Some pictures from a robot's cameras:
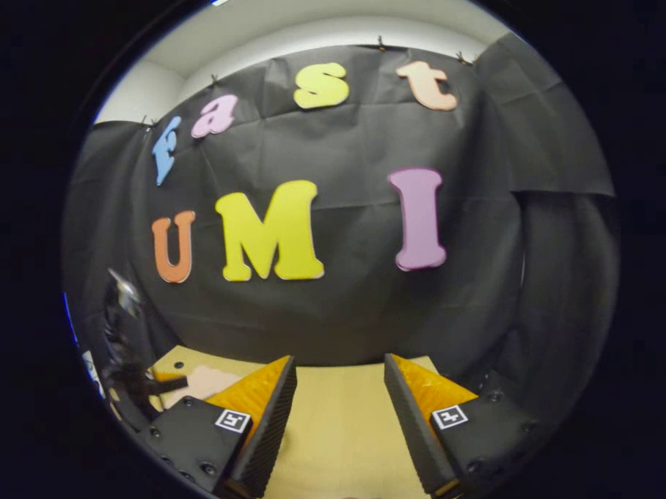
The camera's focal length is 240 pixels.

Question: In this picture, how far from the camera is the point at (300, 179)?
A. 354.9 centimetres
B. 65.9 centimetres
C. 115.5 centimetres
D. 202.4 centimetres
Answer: B

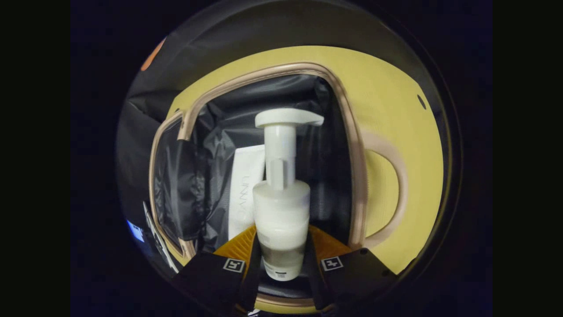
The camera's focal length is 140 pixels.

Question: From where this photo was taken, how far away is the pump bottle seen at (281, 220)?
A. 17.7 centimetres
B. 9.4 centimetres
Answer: B

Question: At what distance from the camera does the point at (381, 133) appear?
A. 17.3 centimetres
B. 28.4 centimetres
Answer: A

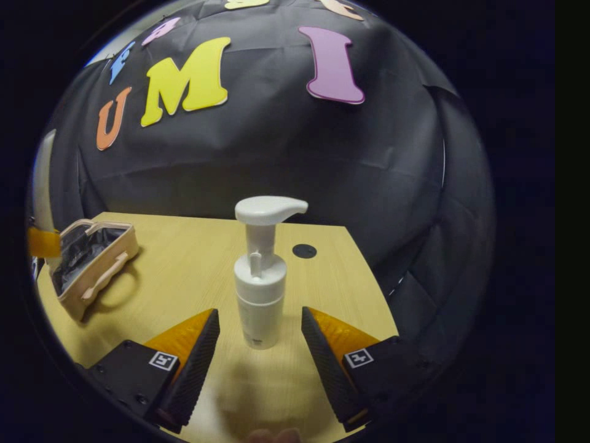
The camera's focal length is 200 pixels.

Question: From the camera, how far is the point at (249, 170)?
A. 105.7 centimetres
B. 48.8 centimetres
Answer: B

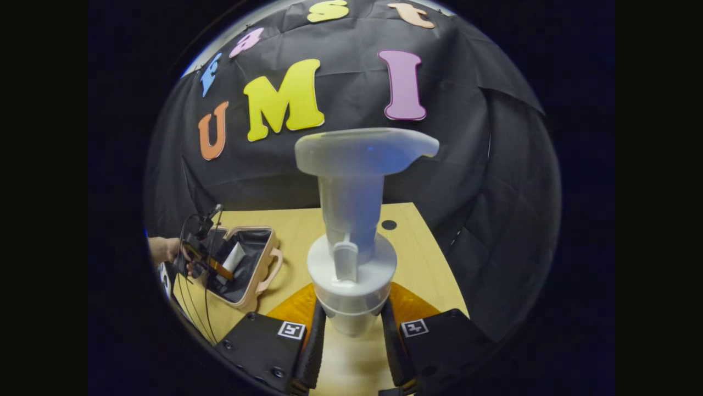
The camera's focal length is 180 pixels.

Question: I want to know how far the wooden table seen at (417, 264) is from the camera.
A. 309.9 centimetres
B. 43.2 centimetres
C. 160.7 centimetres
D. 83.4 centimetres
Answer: B

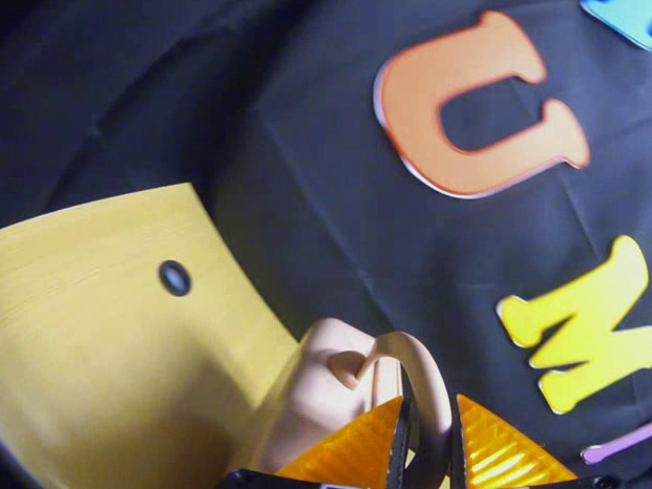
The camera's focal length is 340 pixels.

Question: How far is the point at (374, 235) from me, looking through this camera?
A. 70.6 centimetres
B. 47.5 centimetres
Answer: B

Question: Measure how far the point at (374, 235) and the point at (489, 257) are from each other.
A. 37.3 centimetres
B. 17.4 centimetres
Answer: B

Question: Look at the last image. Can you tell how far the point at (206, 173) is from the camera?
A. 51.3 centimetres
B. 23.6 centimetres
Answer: A

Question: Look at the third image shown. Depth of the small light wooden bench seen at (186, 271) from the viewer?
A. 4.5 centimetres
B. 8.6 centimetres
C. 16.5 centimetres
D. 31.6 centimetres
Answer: D

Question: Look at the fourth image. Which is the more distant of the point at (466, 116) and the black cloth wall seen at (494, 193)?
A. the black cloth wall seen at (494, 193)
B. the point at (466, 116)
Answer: A

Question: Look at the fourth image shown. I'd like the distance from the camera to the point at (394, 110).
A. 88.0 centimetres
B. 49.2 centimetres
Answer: B

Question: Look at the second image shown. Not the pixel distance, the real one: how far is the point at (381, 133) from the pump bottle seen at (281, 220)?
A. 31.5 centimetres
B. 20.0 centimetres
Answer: B

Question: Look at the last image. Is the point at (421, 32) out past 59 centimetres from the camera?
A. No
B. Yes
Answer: A

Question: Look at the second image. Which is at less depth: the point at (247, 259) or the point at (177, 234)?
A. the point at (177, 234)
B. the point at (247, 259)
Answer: B

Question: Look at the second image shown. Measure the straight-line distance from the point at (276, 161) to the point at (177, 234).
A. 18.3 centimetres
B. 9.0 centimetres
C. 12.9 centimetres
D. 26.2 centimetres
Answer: D

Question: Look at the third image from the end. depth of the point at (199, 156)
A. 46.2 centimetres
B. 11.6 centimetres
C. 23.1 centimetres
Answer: A

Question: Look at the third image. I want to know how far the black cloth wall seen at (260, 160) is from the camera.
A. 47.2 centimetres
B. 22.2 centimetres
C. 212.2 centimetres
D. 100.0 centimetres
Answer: A

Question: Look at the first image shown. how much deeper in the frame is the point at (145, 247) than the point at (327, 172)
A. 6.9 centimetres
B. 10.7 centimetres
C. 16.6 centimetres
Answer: C

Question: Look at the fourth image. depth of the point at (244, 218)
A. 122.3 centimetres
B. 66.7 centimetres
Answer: B

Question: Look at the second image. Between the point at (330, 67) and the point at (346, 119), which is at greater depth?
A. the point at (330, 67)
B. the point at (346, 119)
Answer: A

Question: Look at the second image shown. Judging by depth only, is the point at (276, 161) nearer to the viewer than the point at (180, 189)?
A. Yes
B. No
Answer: A

